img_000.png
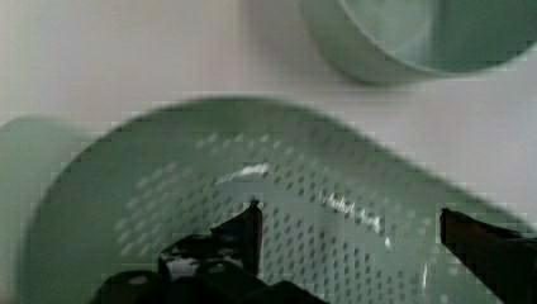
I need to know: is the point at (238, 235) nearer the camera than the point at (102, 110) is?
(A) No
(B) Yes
B
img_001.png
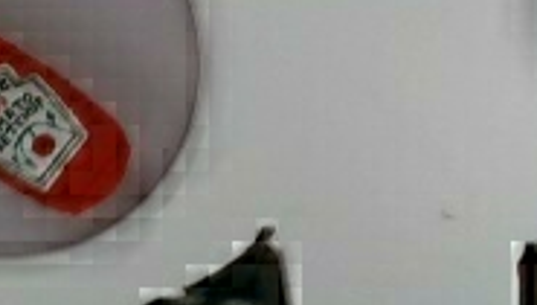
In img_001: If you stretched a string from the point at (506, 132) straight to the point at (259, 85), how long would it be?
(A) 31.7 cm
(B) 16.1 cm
B
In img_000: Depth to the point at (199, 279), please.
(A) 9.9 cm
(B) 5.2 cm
A
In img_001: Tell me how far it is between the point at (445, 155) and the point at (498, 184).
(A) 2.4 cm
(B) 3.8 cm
B
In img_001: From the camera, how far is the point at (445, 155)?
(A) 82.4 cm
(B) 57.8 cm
B
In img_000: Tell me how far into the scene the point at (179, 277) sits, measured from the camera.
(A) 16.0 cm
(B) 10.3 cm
B
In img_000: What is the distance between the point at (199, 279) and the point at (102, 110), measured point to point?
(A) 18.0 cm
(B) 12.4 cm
A
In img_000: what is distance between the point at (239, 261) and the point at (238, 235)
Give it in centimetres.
1.7 cm
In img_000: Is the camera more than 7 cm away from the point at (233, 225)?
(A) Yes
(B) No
A
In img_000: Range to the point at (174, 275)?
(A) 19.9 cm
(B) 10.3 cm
B
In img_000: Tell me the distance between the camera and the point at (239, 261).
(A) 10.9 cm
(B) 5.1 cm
A
